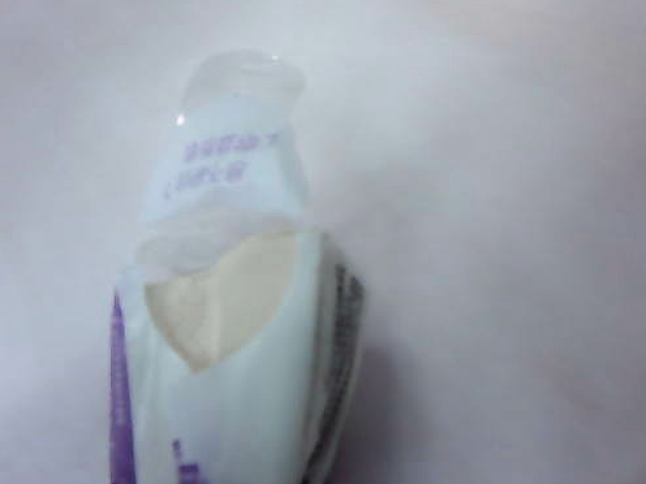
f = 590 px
Q: Please determine whether the spot at pixel (627,237) is closer to the camera than the spot at pixel (232,8). (yes/no)
A: Yes.
Q: I'm trying to figure out if the spot at pixel (487,220) or the spot at pixel (369,22) is closer to the camera. Which?
A: Pretty sure it's the spot at pixel (487,220).
Q: So how far away from us is the spot at pixel (422,271) in this picture (inches)?
A: Roughly 5.2 inches from the viewpoint.
Q: Estimate the real-world distance between the spot at pixel (422,271) and the spot at pixel (627,237). Report lengths in inches.
A: It's about 1.7 inches.
